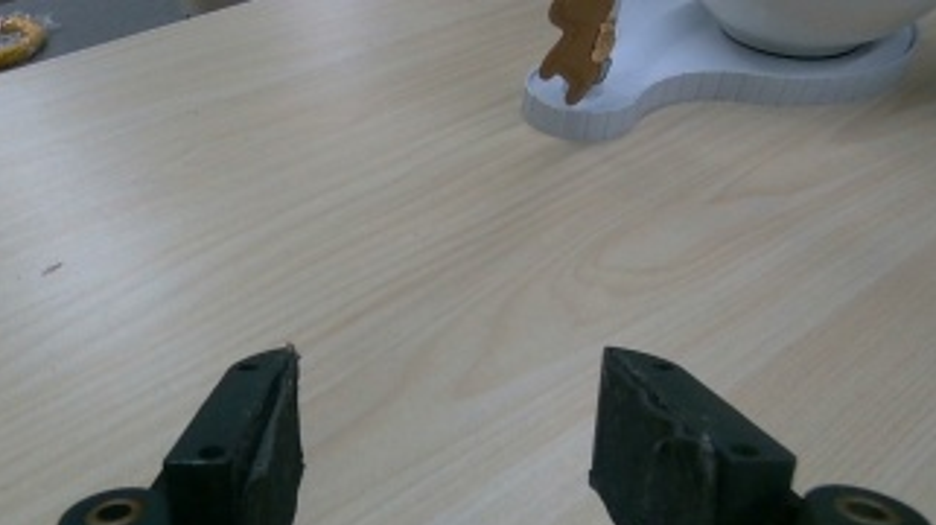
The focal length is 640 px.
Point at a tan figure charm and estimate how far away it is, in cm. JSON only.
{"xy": [578, 59], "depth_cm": 30.2}
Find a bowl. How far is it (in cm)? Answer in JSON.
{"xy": [788, 27], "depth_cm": 31.2}
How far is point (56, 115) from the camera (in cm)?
34.4
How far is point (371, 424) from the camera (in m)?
0.207
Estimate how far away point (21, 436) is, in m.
0.207
